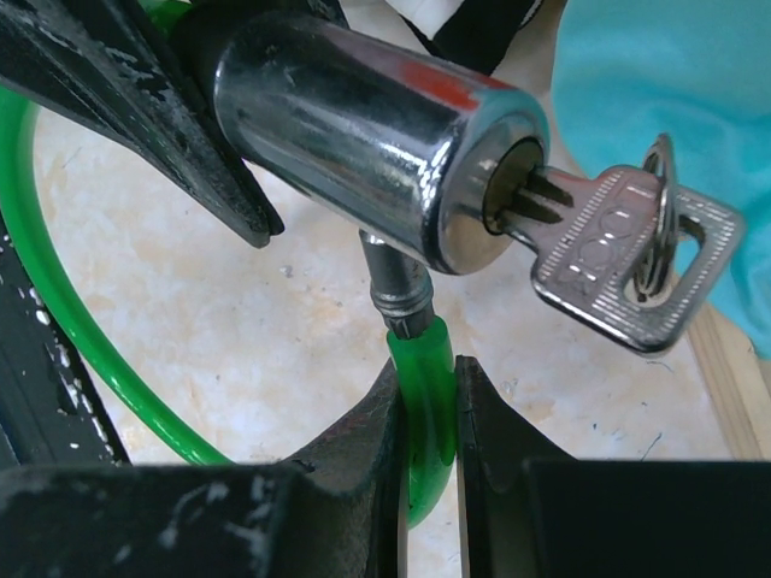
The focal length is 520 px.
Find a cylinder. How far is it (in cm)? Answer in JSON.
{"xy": [384, 129], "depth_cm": 5.0}
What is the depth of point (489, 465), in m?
0.073
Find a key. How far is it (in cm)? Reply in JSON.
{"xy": [594, 225], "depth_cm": 5.0}
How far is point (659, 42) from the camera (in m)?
0.221
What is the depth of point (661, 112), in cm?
28.5
